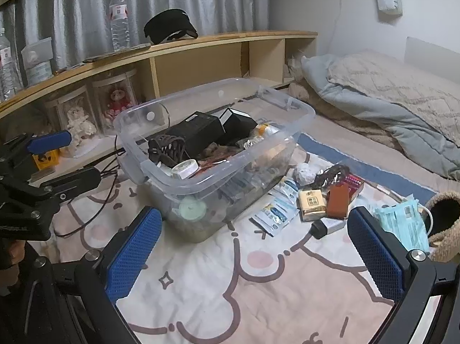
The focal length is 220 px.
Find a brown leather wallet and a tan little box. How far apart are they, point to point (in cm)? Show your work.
Brown leather wallet: at (338, 202), depth ≈ 44.4 cm
Tan little box: at (311, 203), depth ≈ 46.4 cm
Offset in the image plane ≈ 5.6 cm
Depth offset = 46.4 − 44.4 = 2.0 cm
Total distance = √(offset in the image plane² + depth offset²) = √(5.6² + 2.0²) = 5.9 cm
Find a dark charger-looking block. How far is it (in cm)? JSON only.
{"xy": [322, 228], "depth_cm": 40.7}
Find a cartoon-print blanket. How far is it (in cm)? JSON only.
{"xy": [236, 285], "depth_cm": 31.8}
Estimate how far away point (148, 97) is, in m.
0.727
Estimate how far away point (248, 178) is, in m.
0.425
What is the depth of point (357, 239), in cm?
9.6
